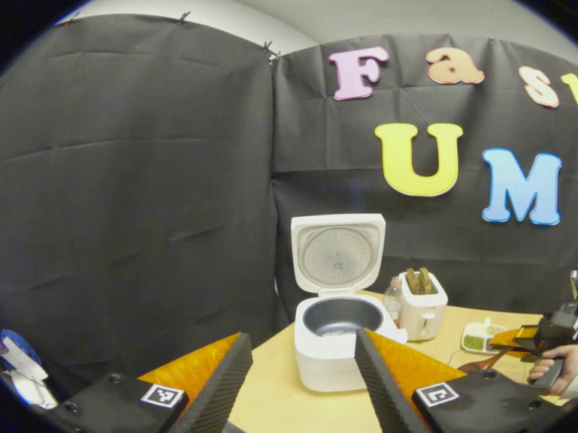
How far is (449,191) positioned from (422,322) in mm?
575

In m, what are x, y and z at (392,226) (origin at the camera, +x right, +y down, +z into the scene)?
(0.435, 0.043, 0.939)

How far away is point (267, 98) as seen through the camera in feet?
3.923

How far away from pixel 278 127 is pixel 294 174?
327 millimetres

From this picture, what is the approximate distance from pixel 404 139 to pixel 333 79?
535 millimetres

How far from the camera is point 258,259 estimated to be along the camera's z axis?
3.721 ft

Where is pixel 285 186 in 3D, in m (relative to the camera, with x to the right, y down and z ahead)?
(-0.016, -0.174, 1.213)

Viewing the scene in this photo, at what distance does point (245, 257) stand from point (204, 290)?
266mm

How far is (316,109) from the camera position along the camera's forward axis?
3.595 feet

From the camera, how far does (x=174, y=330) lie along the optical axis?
759 mm

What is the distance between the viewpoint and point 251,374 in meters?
0.523

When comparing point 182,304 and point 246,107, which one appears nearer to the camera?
point 182,304

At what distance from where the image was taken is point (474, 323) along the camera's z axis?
0.564 m

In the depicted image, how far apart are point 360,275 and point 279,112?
105.3 centimetres

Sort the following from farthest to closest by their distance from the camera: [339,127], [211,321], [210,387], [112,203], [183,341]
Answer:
[339,127] > [211,321] > [183,341] > [112,203] > [210,387]

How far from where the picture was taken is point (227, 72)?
972 mm

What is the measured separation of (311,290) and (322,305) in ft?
0.217

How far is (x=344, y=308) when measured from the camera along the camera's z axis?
2.180 ft

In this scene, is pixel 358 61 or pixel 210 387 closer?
pixel 210 387

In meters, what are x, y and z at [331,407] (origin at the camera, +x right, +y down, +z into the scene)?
(0.089, 0.502, 0.380)

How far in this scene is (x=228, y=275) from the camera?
0.993 meters

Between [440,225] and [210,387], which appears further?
[440,225]

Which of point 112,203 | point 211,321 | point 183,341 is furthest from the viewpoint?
point 211,321
